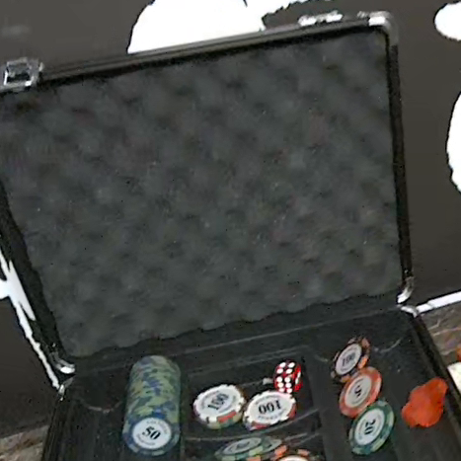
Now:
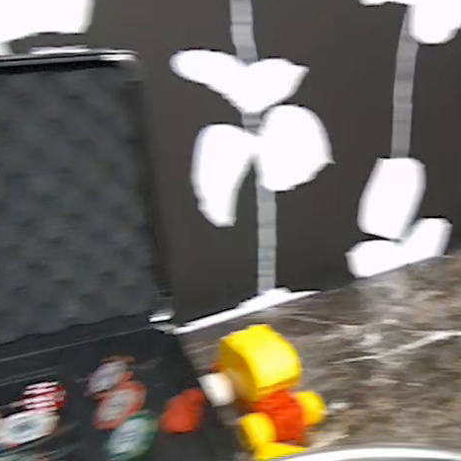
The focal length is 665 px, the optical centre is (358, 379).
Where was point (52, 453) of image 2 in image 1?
[297, 438]
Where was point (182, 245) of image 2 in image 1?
[426, 220]
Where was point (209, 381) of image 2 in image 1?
[454, 372]
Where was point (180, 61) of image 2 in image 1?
[442, 18]
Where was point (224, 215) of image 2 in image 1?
out of view
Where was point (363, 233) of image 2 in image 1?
out of view
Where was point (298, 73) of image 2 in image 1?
out of view
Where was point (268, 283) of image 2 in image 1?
out of view
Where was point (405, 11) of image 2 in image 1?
out of view
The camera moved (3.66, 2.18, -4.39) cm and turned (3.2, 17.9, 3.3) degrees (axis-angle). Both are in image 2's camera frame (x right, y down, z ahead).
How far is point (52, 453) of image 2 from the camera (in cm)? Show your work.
Match in image 1: (297, 438)
Lens distortion: small, but non-square pixels can throw off triangulation
Depth ≈ 47.5 cm
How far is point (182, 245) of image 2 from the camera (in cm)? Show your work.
Match in image 1: (426, 220)
Lens distortion: small, but non-square pixels can throw off triangulation
Depth ≈ 64.7 cm
